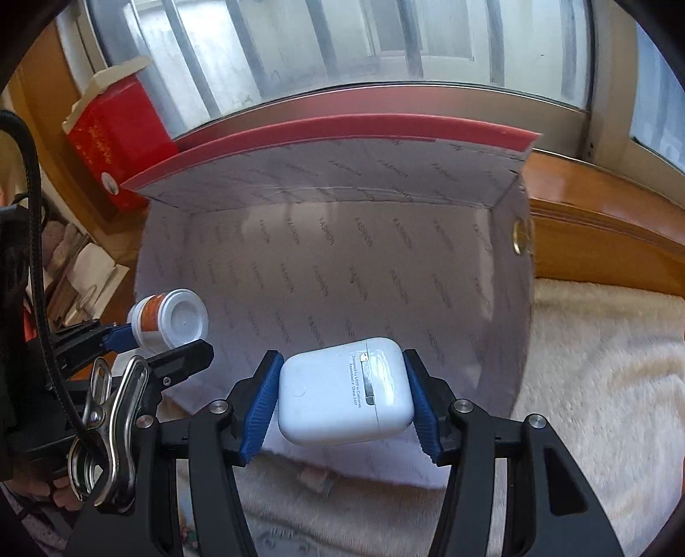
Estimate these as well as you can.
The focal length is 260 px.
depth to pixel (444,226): 6 inches.
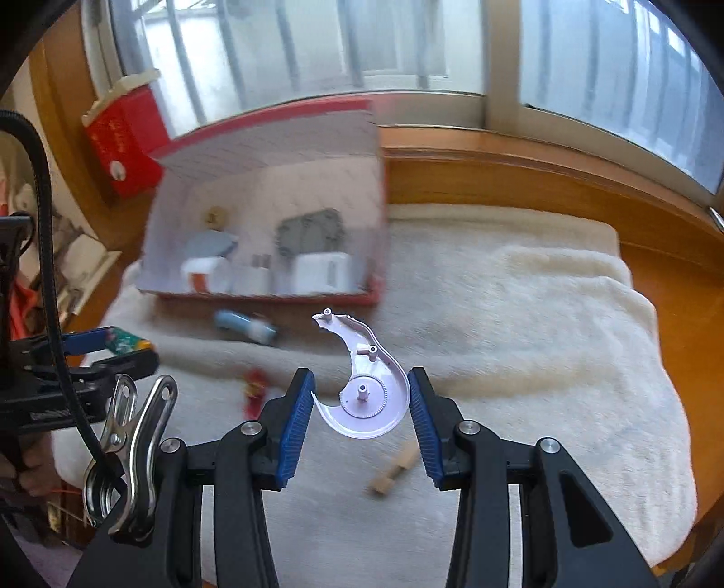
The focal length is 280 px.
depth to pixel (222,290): 10 inches.
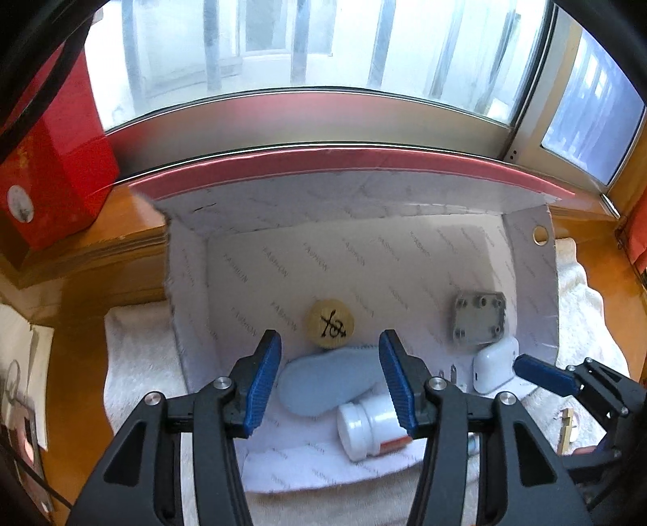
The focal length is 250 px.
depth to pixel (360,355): 6 inches.
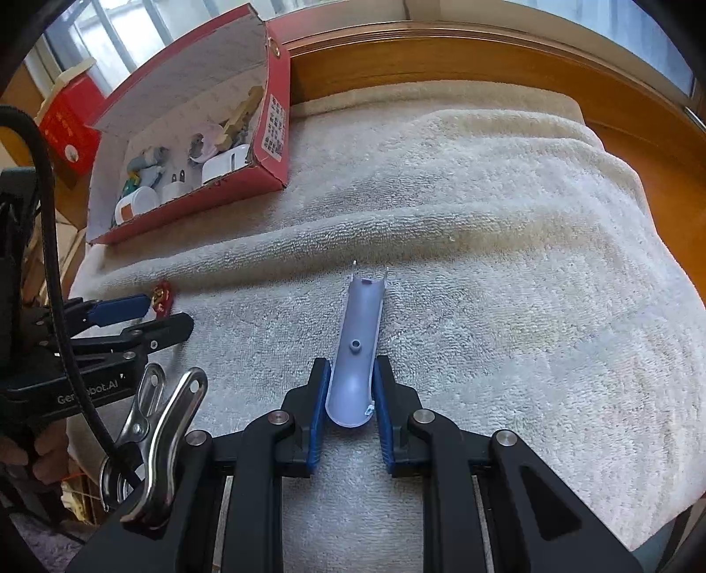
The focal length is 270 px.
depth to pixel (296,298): 6 inches.
